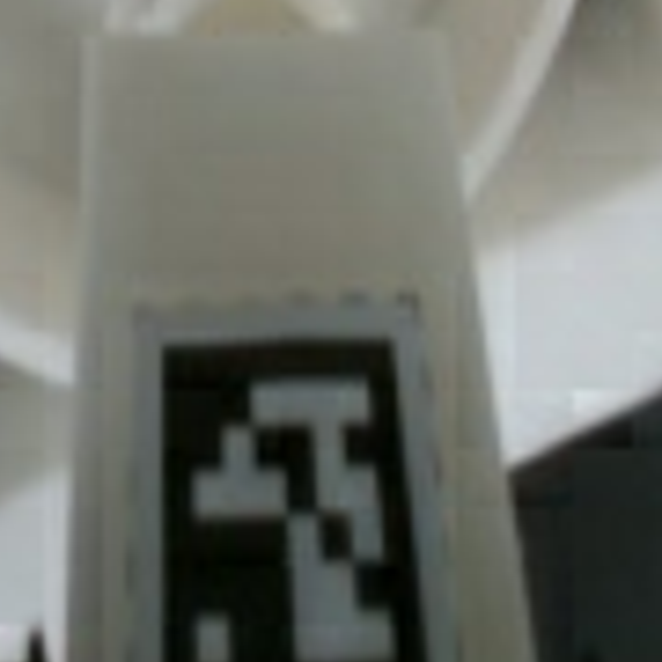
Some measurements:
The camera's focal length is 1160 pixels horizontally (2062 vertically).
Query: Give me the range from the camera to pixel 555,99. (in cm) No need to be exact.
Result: about 16 centimeters
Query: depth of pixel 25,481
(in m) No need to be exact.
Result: about 0.14 meters
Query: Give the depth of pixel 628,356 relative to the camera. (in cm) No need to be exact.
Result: about 16 centimeters
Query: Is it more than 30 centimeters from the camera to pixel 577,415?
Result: no
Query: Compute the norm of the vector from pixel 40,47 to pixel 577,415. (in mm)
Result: about 76 millimeters
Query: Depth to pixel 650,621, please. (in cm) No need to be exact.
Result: about 22 centimeters
